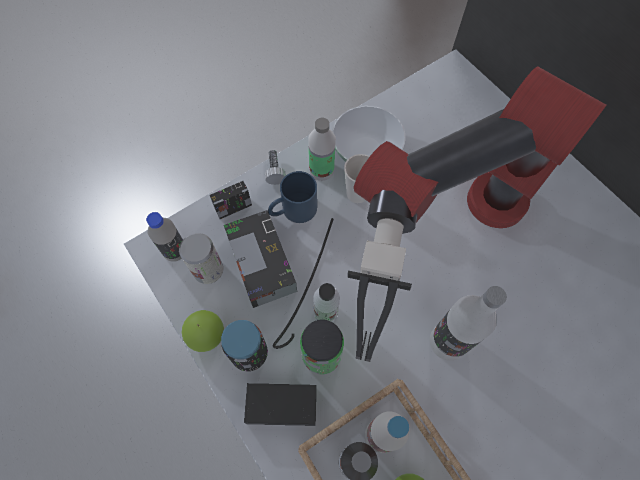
- the jar at <244, 345> camera depth (inches): 34.9
- more distant of the bolt at <275, 170> / the bottle at <326, 302>: bolt
- point <475, 180> distance from lens (inches): 44.6
- point <436, 190>–the bolt at <275, 170> distance (inches): 17.6
- sensor-to-point <243, 269> distance (inches): 40.0
- farther target (point <552, 189>, point <246, 150>): point <246, 150>
- d_depth(point <127, 276>, point <473, 336>) (inches): 38.0
- depth reading for point <436, 190> (inches): 31.0
